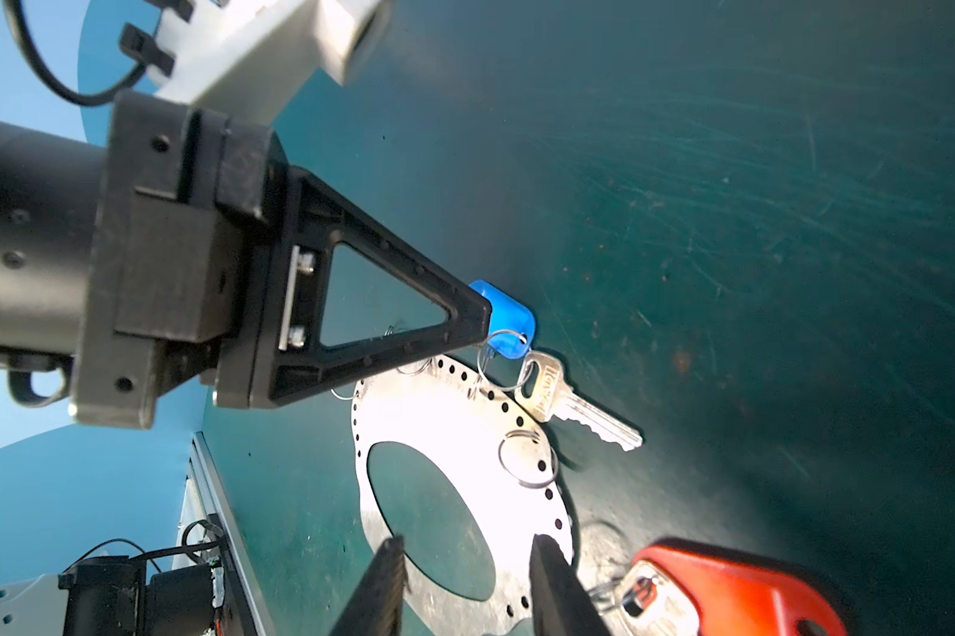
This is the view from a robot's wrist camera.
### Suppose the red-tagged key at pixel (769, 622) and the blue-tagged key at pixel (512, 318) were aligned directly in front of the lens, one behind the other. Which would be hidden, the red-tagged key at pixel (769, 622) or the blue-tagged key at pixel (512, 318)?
The blue-tagged key.

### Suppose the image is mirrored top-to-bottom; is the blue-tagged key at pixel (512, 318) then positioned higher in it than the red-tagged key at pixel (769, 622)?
No.

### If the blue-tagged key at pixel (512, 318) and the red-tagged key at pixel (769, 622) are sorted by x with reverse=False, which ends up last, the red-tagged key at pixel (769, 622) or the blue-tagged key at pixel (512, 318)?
The red-tagged key.

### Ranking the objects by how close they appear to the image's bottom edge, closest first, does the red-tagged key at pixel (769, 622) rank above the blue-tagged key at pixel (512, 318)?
Yes.

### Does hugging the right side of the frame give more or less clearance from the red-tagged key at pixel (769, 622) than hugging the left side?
Less.

